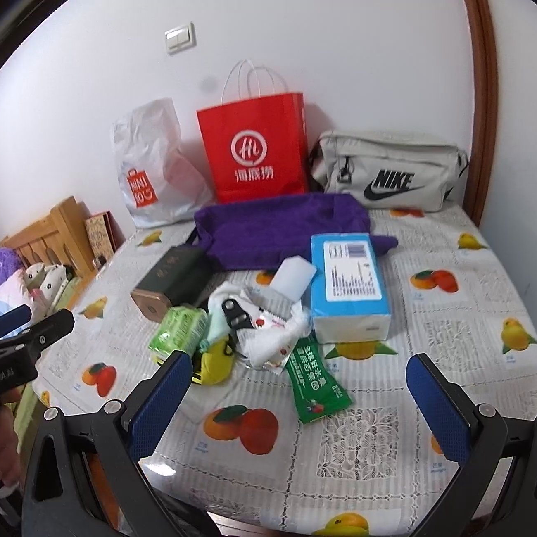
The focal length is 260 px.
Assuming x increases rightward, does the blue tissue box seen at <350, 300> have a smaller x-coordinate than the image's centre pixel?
no

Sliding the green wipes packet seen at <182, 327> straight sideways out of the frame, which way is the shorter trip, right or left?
left

